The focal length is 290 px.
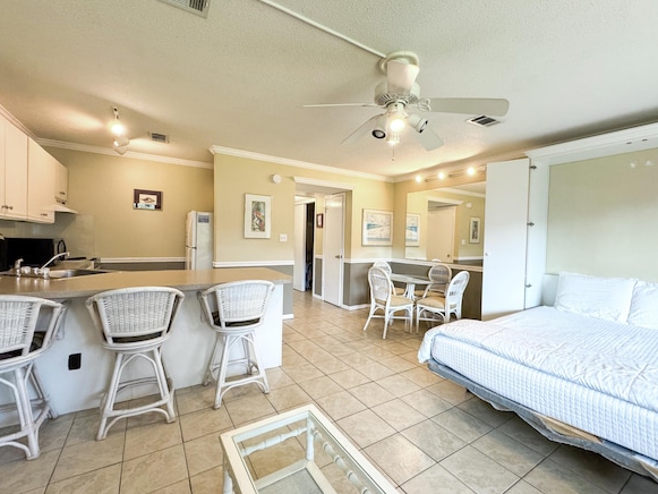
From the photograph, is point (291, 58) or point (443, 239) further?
point (443, 239)

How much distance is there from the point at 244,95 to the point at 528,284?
11.2ft

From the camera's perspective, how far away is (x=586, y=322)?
2.57 meters

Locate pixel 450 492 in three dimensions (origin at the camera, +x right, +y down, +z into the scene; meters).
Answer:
(0.62, 1.26, 1.50)

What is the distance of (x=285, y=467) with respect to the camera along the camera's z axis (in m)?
1.53

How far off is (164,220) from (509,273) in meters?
4.82

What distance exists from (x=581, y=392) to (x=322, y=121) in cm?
280

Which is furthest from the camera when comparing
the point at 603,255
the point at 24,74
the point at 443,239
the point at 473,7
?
the point at 443,239

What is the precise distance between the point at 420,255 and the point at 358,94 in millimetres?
3650

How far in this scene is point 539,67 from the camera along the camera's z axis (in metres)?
1.90

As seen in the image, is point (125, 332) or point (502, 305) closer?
point (125, 332)

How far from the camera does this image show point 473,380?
1985mm

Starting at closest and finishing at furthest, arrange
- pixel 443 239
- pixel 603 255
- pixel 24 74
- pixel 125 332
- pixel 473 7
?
pixel 473 7
pixel 125 332
pixel 24 74
pixel 603 255
pixel 443 239

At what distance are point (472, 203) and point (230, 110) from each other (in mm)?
4242

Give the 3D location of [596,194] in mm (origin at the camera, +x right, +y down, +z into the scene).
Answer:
(2856, -562, 3088)

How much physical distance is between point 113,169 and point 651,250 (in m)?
6.41

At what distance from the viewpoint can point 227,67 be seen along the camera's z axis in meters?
2.00

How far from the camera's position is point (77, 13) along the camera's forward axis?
1547 mm

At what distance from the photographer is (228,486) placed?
1183 mm

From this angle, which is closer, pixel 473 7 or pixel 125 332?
pixel 473 7

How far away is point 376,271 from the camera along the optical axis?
382 centimetres

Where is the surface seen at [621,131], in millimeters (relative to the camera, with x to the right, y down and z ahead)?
(2632, -1035, 2599)

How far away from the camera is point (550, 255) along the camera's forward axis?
3.40m
